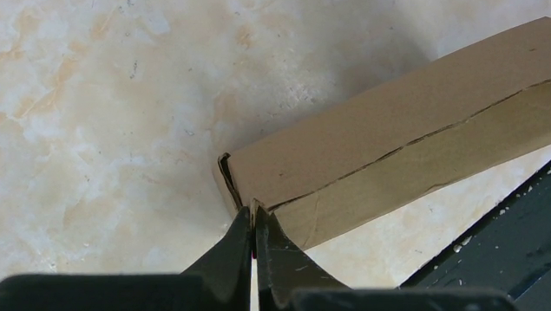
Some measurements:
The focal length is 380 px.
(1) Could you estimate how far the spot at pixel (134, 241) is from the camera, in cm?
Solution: 23.3 cm.
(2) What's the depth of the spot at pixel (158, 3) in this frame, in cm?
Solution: 23.3 cm.
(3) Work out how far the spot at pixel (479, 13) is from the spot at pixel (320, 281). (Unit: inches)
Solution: 11.0 in.
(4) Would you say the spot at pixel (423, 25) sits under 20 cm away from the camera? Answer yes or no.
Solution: No.
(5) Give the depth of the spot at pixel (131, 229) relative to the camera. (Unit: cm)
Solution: 23.2 cm.
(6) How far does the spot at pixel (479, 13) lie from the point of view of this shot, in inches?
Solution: 11.2 in.
